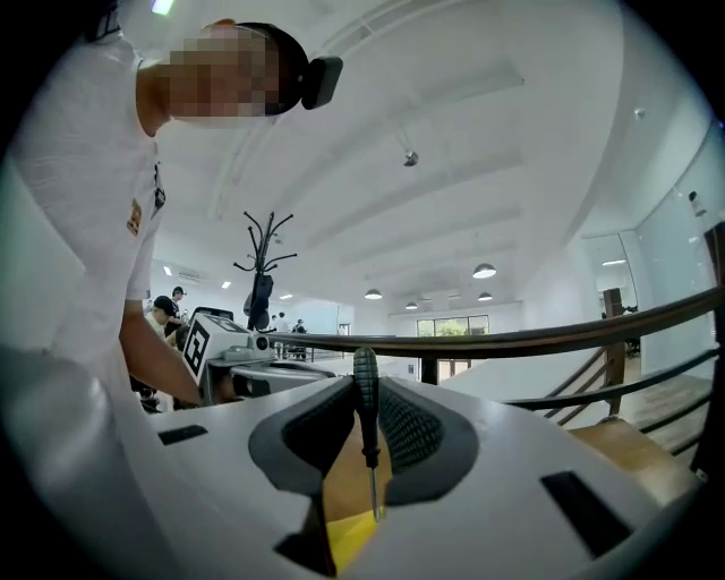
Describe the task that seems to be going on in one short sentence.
A gripper is being used to pick up or move a screwdriver.
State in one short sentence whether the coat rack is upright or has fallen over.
The coat rack is standing upright.
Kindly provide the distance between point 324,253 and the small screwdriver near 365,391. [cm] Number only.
595
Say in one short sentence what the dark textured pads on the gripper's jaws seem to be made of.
They seem to be made of black rubber or soft plastic.
